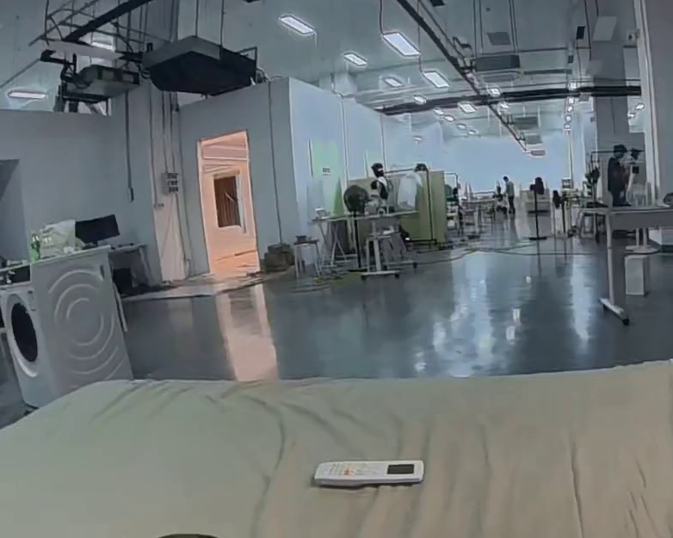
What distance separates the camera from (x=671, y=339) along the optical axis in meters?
2.226

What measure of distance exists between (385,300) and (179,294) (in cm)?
347.6

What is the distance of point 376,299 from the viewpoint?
473.3 centimetres

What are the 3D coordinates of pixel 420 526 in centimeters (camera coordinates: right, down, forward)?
(8.4, 30.6, 52.9)

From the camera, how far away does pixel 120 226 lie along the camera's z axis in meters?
7.787

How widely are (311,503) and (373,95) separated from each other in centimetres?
762.3

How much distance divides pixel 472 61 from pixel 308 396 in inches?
286.48

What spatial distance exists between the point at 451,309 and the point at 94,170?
6.310 meters

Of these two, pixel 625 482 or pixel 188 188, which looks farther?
pixel 188 188

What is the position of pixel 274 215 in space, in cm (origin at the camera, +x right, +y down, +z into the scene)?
(-96.0, -80.5, 758.5)

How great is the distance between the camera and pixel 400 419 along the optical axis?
0.849 metres

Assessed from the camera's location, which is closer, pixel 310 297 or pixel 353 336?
pixel 353 336

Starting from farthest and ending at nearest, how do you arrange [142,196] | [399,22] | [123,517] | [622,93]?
[142,196] > [399,22] > [622,93] > [123,517]

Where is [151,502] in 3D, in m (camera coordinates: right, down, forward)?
(-0.306, 0.337, 0.685)

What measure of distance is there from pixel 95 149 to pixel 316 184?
3712mm

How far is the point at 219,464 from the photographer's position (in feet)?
2.577

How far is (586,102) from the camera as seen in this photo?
6189 mm

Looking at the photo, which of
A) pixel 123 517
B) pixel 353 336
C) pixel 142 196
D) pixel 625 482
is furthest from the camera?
pixel 142 196

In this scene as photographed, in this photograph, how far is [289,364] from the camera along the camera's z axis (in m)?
3.184

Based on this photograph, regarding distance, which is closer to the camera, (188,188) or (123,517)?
(123,517)

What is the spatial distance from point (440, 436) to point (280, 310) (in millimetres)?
4211

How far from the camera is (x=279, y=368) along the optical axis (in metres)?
3.102

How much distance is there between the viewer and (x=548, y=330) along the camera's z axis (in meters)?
2.878
